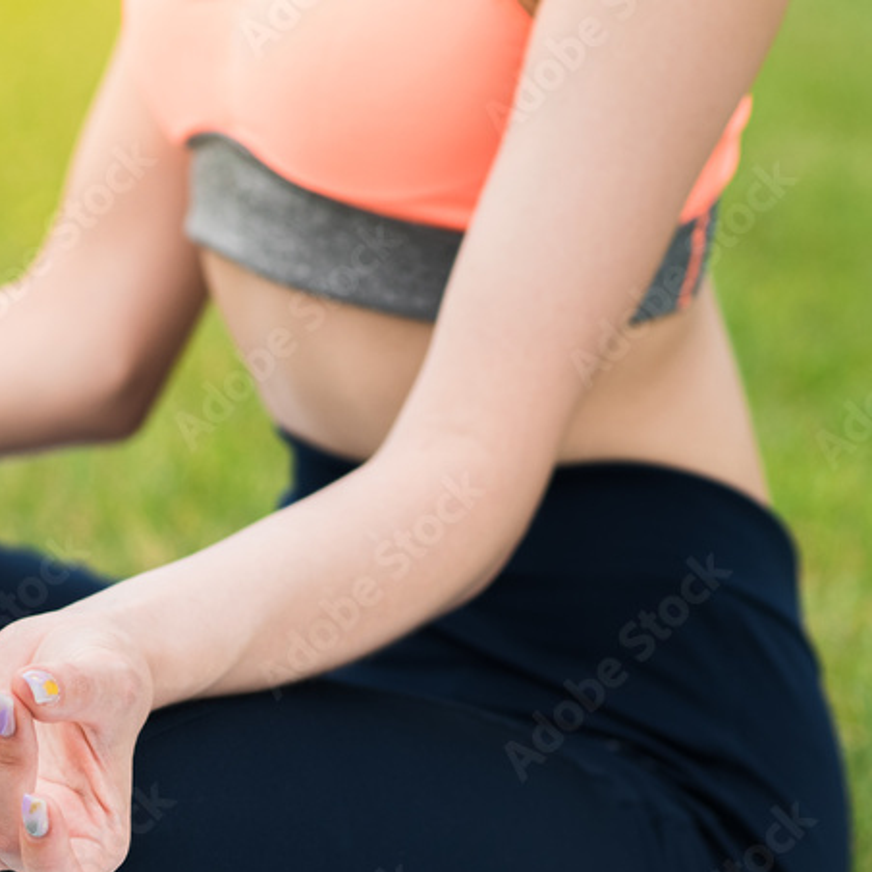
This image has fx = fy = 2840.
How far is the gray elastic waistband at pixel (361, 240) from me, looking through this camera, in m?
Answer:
The gray elastic waistband at pixel (361, 240) appears at a camera distance of 1.317 m.
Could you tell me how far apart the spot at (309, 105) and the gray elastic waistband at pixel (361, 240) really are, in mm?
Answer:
Taking depth into account, the spot at (309, 105) and the gray elastic waistband at pixel (361, 240) are 67 mm apart.
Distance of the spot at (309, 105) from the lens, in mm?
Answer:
The depth of the spot at (309, 105) is 1299 mm.
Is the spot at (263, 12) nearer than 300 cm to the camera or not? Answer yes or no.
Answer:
Yes.
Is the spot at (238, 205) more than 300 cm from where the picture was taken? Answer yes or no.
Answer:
No.
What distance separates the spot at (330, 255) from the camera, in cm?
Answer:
The range from the camera to the spot at (330, 255) is 132.6 cm.
